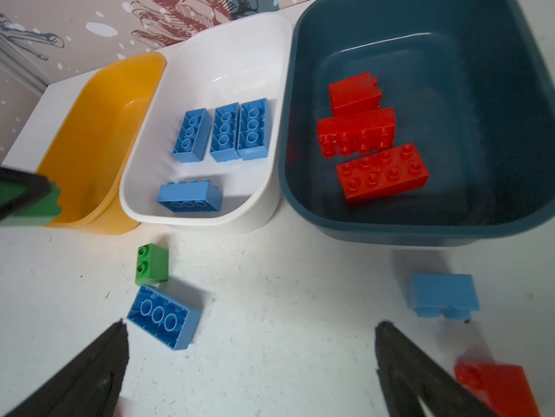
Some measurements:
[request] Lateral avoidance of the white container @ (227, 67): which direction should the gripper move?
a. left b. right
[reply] b
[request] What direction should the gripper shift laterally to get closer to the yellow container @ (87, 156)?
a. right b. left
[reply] b
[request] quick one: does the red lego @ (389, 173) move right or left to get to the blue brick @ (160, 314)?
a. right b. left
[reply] b
